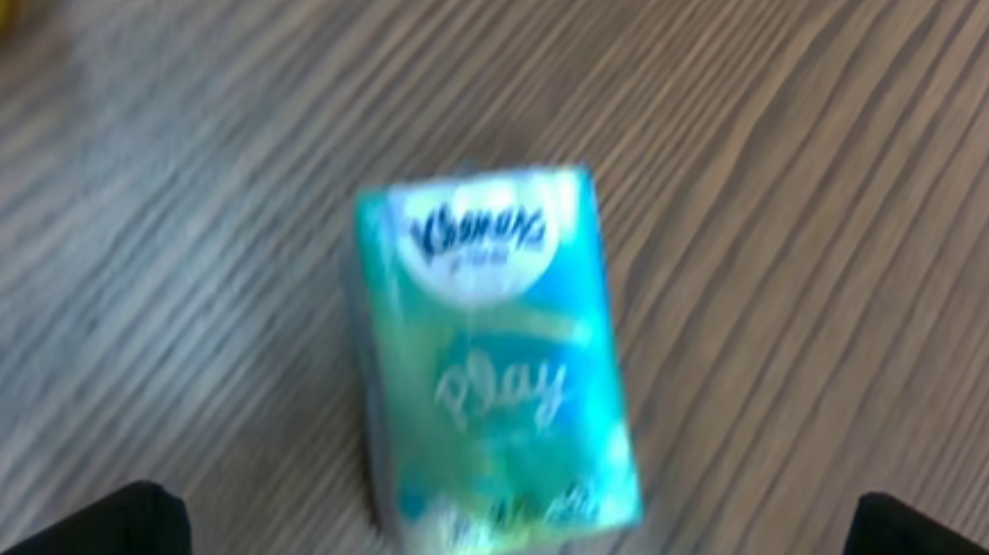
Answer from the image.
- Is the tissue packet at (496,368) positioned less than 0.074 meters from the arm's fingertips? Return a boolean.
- true
